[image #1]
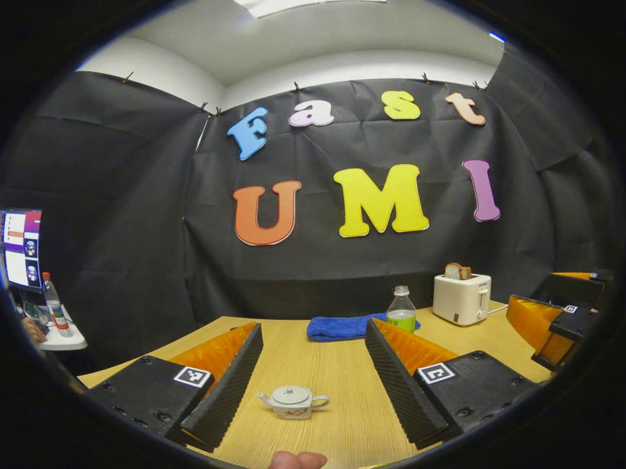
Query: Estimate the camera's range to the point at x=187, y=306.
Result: 787 millimetres
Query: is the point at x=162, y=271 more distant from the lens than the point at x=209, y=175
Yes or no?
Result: No
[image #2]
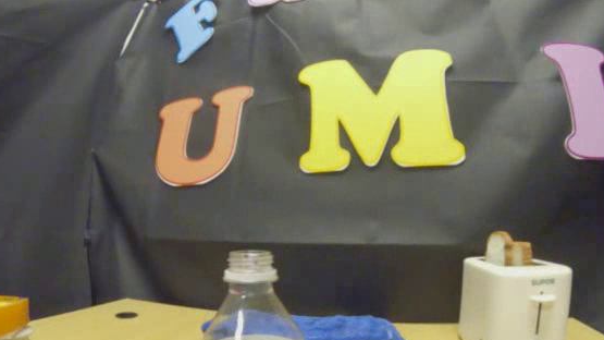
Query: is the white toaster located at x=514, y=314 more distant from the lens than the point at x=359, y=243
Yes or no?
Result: No
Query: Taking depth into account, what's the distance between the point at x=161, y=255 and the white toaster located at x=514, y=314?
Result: 865 millimetres
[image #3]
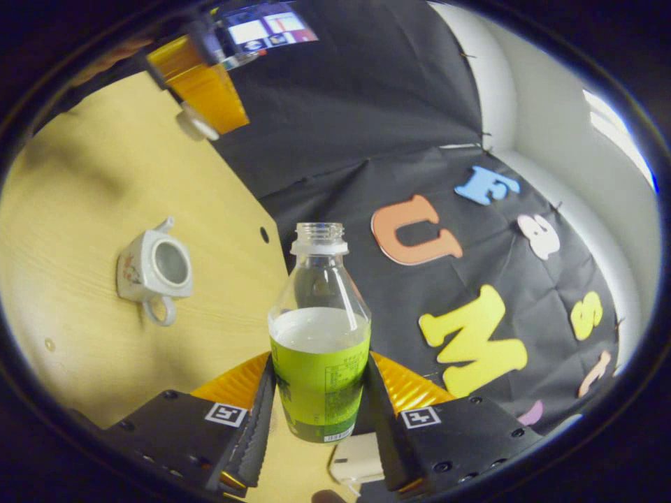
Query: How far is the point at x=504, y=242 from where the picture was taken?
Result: 727 millimetres
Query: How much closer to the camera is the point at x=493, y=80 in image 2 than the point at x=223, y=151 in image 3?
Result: 145 millimetres
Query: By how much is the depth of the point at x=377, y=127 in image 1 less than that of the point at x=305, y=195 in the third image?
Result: 214 millimetres
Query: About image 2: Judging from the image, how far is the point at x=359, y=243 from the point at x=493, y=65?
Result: 531 millimetres
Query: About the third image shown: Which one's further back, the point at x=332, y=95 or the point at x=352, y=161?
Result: The point at x=352, y=161
